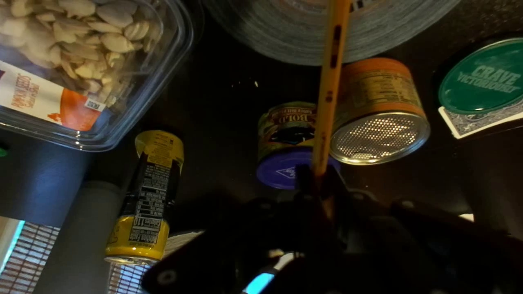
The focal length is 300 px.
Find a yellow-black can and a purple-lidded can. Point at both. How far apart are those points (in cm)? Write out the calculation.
Yellow-black can: at (149, 196), depth ≈ 30.8 cm
Purple-lidded can: at (278, 165), depth ≈ 29.7 cm
Difference in the image plane ≈ 13.5 cm
Depth difference = 30.8 - 29.7 = 1.1 cm
Straight-line distance = √(difference in the image plane² + depth difference²) = √(13.5² + 1.1²) = 13.5 cm
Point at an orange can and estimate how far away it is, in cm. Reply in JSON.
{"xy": [377, 91], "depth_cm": 23.7}
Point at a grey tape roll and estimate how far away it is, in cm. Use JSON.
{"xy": [282, 41], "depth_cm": 18.8}
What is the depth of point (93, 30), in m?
0.180
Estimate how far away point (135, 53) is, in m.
0.190
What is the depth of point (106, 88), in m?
0.212
